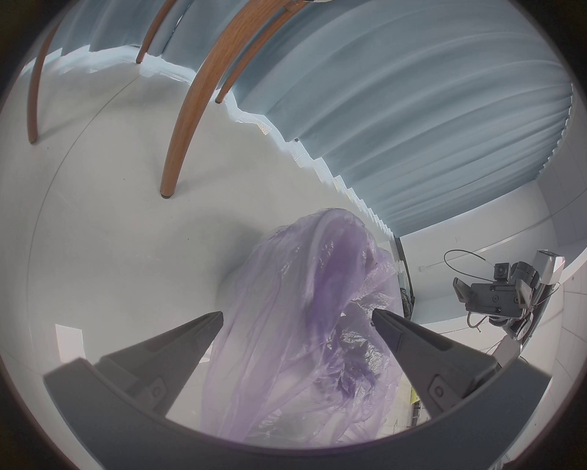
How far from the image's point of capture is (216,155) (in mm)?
369

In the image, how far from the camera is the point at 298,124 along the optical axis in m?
0.539

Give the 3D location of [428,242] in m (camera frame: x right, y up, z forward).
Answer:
(2.103, -0.110, 2.012)

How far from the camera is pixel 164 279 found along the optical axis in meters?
0.212

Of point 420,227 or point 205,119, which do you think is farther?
point 420,227

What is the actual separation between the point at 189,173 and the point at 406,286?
2251mm

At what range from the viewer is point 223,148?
1.290 feet

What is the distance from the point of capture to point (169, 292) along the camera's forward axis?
213 mm

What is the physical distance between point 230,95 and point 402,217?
192.2 centimetres

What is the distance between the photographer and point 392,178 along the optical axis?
0.954 metres

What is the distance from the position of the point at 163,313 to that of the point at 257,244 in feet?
0.810

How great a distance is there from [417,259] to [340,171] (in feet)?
7.409

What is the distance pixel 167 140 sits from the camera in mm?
270

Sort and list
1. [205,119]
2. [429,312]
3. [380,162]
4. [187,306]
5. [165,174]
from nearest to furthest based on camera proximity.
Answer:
[165,174], [187,306], [205,119], [380,162], [429,312]

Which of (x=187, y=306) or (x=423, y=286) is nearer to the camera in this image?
(x=187, y=306)

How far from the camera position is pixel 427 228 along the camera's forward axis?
6.661 feet

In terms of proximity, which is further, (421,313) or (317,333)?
(421,313)

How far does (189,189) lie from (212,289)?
213 mm

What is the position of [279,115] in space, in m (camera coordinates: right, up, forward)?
(-0.056, 0.483, 0.542)

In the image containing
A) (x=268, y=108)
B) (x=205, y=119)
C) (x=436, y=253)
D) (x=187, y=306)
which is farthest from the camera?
(x=436, y=253)

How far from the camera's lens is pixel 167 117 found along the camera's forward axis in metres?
0.278

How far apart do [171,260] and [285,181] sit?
44.4cm

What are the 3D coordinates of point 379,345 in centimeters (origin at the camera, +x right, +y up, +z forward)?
(9.3, -11.9, 13.6)
